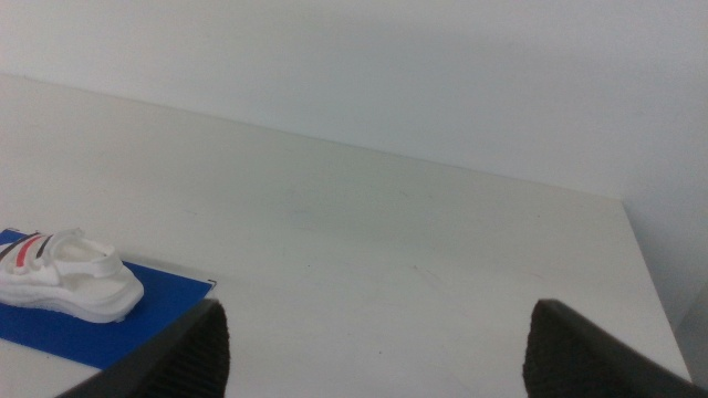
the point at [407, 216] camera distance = 55.2 cm
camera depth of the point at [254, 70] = 66.2 cm
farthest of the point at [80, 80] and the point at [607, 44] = the point at [80, 80]
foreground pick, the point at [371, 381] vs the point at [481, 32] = the point at [371, 381]
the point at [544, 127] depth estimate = 63.0 cm
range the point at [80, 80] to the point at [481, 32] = 56.0 cm
